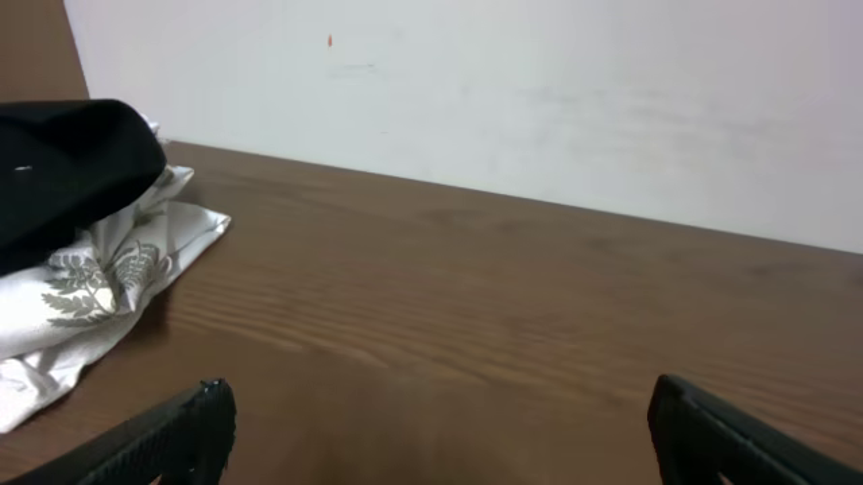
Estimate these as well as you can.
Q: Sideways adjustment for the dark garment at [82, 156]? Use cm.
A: 22.9 left
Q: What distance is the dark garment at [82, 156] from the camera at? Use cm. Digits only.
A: 28.1
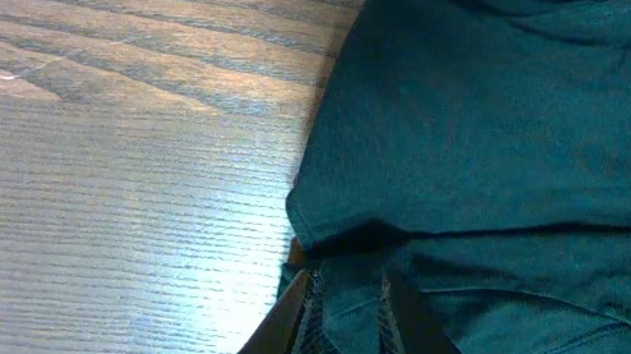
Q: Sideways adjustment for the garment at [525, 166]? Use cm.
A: 8.7 right
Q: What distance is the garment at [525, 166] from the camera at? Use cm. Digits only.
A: 19.6
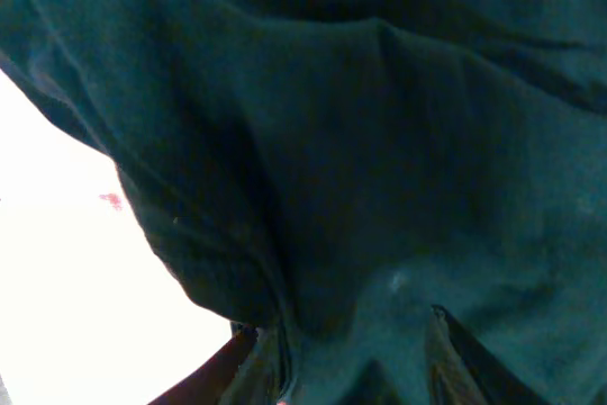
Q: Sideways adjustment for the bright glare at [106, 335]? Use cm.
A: 8.5 left
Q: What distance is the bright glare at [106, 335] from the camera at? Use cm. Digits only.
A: 12.3
